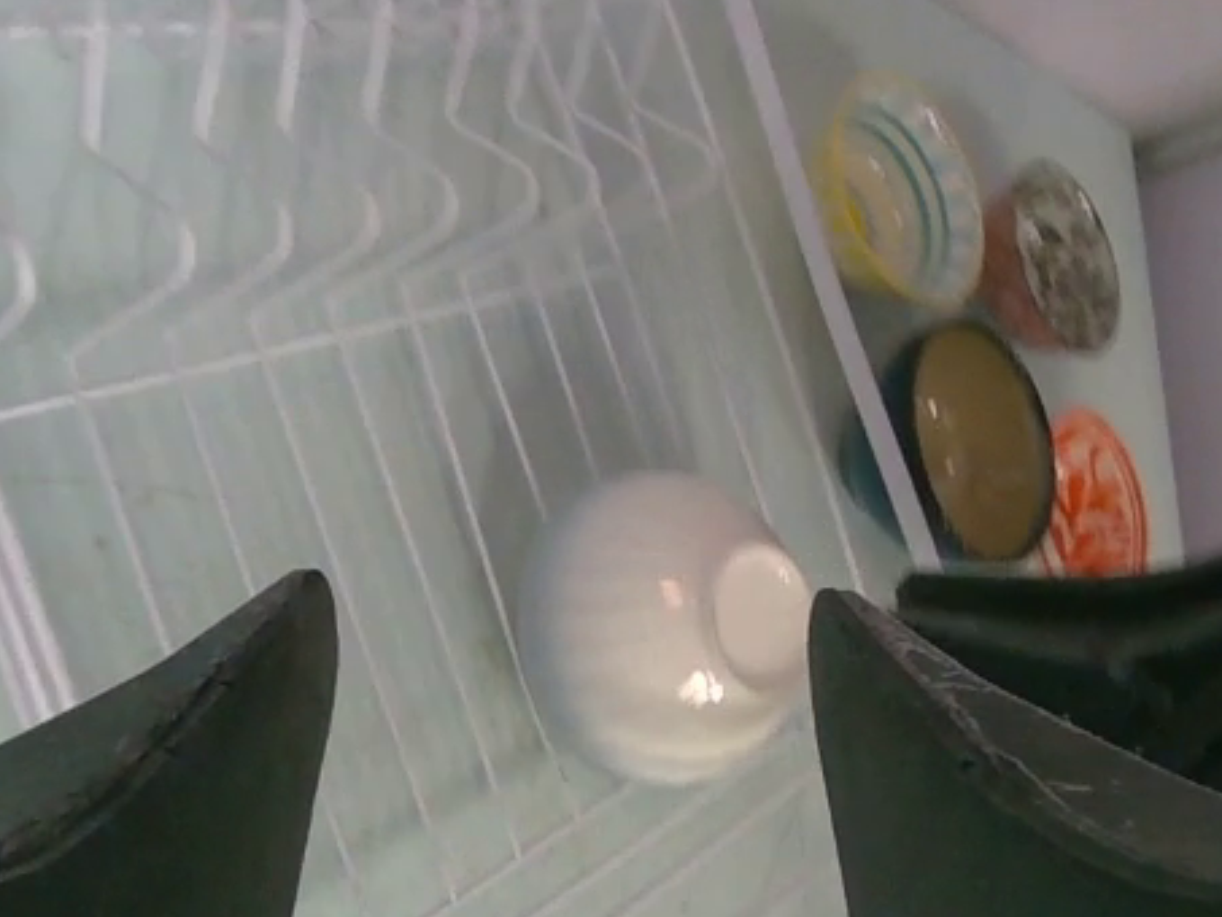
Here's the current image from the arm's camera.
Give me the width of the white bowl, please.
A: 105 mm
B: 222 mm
A
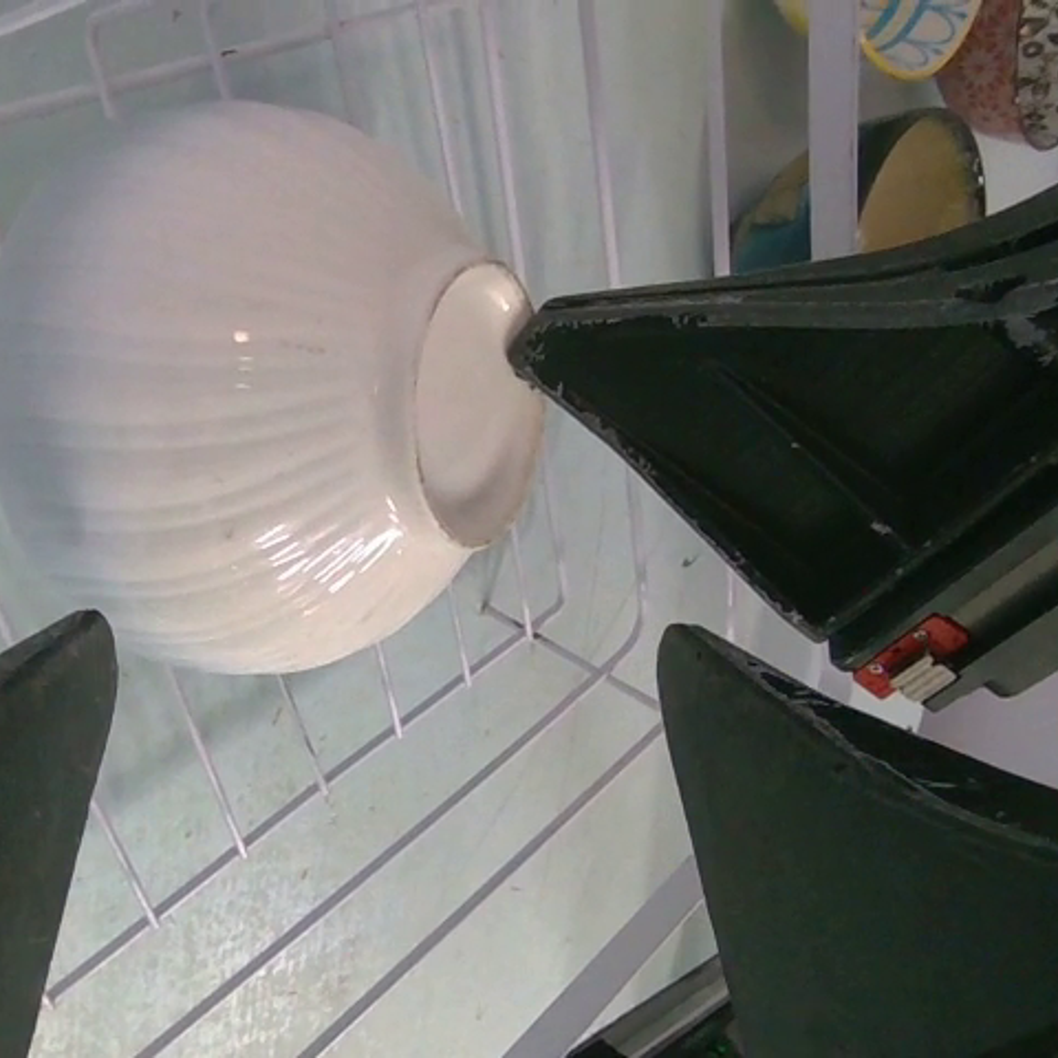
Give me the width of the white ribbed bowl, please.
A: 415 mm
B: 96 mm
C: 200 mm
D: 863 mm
B
